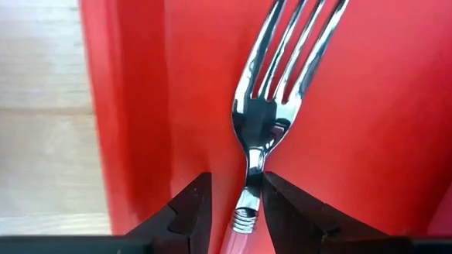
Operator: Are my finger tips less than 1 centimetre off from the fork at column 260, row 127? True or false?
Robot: false
